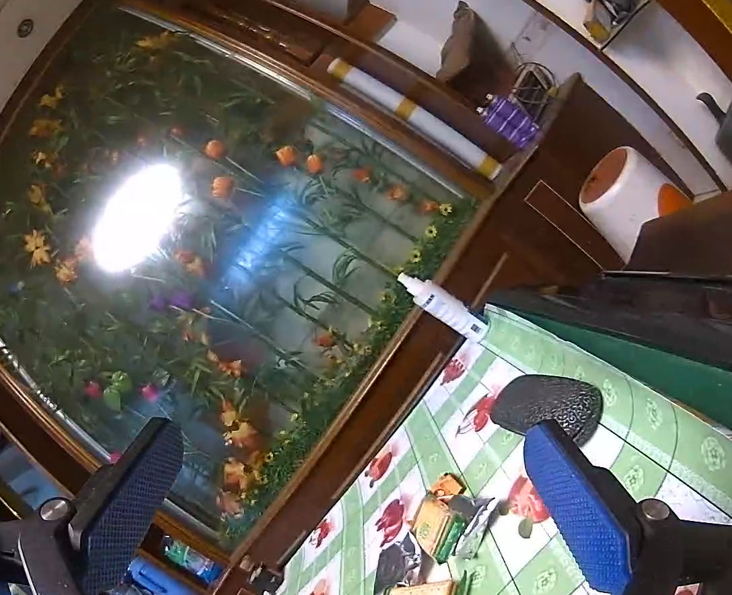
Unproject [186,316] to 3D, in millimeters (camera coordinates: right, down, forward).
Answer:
(-674, 72, 1458)

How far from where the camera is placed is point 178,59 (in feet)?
4.746

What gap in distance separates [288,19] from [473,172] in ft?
3.386

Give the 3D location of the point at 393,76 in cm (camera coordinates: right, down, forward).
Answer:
(11.8, -87.9, 148.2)

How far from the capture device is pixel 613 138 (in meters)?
1.282

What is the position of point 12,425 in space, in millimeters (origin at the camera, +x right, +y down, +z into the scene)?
(-1707, 618, 1389)

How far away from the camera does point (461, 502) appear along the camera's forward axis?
14.90 inches

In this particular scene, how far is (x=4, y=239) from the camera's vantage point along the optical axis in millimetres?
1393

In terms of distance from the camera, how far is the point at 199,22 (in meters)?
1.384

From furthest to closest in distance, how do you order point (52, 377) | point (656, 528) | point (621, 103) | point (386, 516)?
point (52, 377) > point (621, 103) > point (386, 516) > point (656, 528)

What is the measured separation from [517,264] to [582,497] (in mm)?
1468

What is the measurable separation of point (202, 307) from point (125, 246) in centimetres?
42.1

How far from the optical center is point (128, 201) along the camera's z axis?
1.436m

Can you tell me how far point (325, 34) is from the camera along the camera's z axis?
145.4 centimetres

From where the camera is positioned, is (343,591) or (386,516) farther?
(386,516)

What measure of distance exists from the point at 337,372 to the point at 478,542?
3.928ft

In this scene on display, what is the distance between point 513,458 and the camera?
0.391 m

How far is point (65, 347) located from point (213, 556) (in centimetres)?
109.6

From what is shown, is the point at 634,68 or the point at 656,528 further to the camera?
the point at 634,68

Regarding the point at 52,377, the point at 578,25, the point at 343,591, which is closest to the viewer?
the point at 343,591

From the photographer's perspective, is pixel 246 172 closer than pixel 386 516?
No

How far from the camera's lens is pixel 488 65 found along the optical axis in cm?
143.8

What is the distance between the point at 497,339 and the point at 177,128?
1.476m
